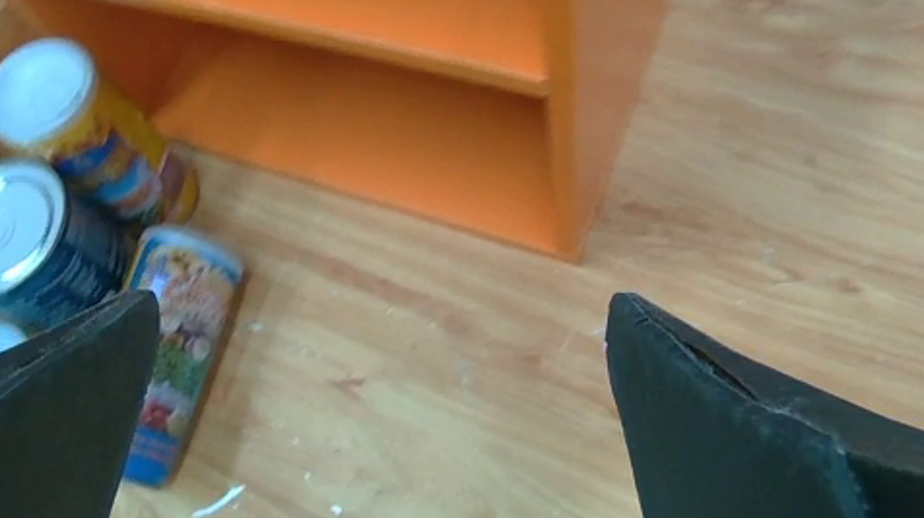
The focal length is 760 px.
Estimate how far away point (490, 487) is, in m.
0.414
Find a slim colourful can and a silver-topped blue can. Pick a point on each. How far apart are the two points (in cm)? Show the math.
Slim colourful can: pixel (187, 338), depth ≈ 44.1 cm
Silver-topped blue can: pixel (12, 241), depth ≈ 41.8 cm
Offset in the image plane ≈ 10.8 cm
Depth offset = 44.1 - 41.8 = 2.3 cm
Straight-line distance = √(offset in the image plane² + depth offset²) = √(10.8² + 2.3²) = 11.0 cm
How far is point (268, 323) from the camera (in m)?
0.484
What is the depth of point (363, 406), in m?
0.448
